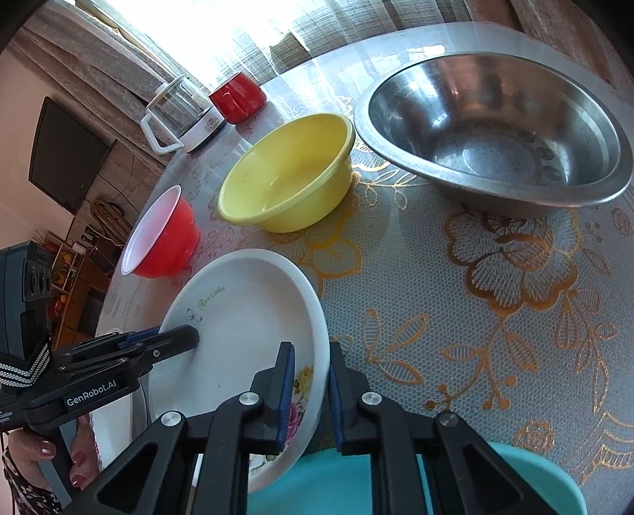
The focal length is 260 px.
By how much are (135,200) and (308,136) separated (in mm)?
1655

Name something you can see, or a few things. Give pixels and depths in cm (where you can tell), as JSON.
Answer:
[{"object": "steel bowl", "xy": [493, 129], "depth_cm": 14.6}, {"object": "teal plate", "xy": [535, 482]}]

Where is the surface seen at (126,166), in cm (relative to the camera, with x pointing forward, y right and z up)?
(111.5, -110.1, 56.8)

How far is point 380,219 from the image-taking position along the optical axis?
161 millimetres

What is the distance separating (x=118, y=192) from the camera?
1267 millimetres

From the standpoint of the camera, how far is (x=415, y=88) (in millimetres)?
151

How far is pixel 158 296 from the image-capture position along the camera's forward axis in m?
0.263

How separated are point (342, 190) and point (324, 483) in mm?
173

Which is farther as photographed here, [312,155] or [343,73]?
[343,73]

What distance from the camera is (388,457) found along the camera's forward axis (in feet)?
0.157

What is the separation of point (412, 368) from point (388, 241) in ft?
0.248

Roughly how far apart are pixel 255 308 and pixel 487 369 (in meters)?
0.143

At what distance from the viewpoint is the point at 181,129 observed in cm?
46.5

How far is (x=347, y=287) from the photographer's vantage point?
0.148 meters

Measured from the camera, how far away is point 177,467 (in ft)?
0.147

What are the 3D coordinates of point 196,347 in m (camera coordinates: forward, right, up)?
(0.176, -0.096, -0.069)

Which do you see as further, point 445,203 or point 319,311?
point 445,203

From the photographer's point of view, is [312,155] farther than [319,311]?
Yes
